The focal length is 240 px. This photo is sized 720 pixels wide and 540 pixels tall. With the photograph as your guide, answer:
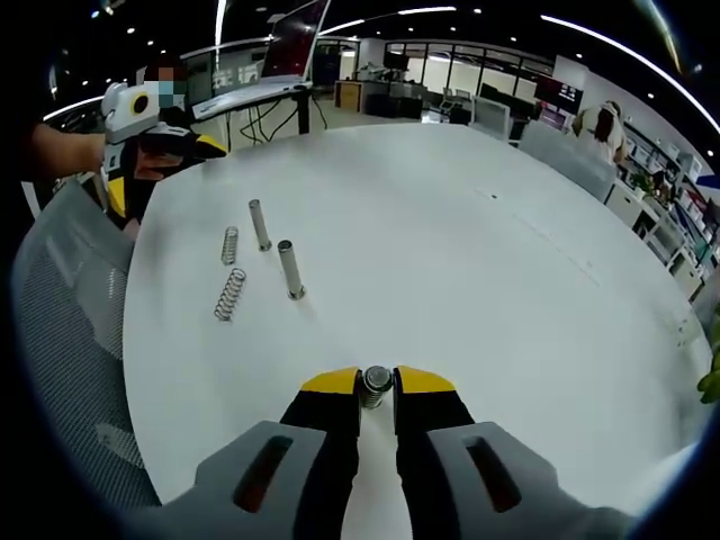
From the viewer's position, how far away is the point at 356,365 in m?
0.167

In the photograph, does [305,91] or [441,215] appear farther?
[305,91]

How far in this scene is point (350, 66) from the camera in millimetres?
4327

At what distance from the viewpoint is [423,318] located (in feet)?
0.651

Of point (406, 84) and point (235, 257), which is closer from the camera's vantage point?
point (235, 257)

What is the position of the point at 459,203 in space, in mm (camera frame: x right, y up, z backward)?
(141, 99, -349)

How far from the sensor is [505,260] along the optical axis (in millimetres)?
262

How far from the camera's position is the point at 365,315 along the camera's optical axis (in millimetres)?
198

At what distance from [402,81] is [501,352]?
5.720 metres

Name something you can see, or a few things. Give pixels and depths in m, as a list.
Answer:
- pins (291, 268): 0.182 m

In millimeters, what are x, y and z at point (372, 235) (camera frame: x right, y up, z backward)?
(3, 35, -273)

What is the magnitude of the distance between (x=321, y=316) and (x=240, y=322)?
0.073m

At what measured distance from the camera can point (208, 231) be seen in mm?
264

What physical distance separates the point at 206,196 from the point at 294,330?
315mm

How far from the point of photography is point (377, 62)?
4309 millimetres

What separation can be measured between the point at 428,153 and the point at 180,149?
1.646 ft

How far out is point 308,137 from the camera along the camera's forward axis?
55.6 cm
